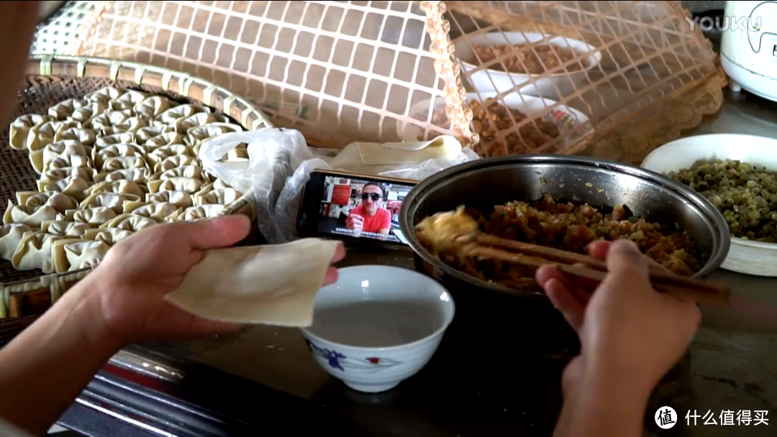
Can you tell me whether the metal bowl near (562, 187) or the white plate near (511, 102) is the bigger object?
Answer: the metal bowl
Width of the smartphone please. Answer in centimetres.
Answer: ~6.2 centimeters
the depth at the metal bowl near (562, 187)? Answer in centimetres.
Answer: ~94.5 centimeters
